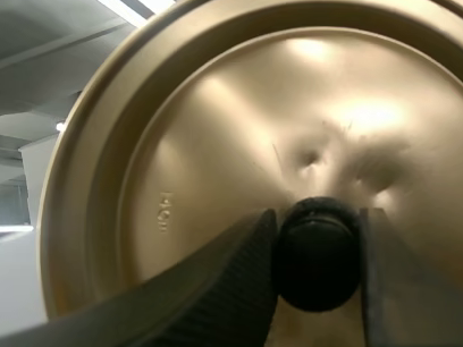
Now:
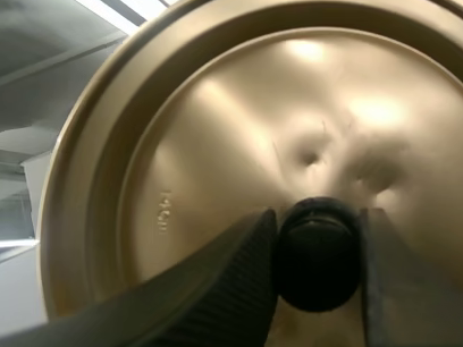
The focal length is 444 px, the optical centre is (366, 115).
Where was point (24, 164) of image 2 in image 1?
[21, 150]
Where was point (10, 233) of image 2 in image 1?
[7, 218]
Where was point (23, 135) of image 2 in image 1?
[20, 120]
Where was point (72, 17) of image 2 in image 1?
[72, 2]
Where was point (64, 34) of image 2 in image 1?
[63, 19]
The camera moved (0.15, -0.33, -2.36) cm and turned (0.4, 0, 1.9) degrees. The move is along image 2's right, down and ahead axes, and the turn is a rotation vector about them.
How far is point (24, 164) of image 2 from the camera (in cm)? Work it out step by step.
Match in image 1: (21, 150)
Lens distortion: too large to triangulate
Estimated depth ≈ 356.8 cm
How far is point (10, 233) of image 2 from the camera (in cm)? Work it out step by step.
Match in image 1: (7, 218)
Lens distortion: too large to triangulate
Estimated depth ≈ 351.2 cm
